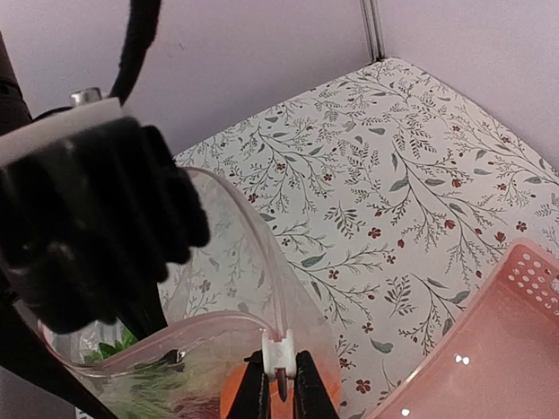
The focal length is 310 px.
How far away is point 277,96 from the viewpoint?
70.0cm

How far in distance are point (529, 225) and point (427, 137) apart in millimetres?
225

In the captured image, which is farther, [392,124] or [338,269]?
[392,124]

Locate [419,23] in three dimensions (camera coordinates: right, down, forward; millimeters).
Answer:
(291, -384, 508)

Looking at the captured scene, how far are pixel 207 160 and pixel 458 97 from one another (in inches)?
20.64

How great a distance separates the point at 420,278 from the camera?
0.340 m

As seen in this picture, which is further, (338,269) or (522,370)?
(338,269)

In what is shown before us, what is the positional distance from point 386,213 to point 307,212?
116 mm

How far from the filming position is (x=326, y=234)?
420 mm

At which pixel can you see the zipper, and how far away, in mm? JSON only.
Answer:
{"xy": [279, 355], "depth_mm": 82}

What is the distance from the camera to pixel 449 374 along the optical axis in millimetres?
259

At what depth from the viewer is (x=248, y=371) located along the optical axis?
79 millimetres

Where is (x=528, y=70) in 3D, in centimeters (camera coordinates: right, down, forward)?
(38.5, -21.3, 32.7)

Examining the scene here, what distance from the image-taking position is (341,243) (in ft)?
1.327

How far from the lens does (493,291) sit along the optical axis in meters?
0.292

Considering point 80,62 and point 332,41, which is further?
point 332,41

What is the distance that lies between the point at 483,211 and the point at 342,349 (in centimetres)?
26.5

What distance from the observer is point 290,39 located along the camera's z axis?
0.614m
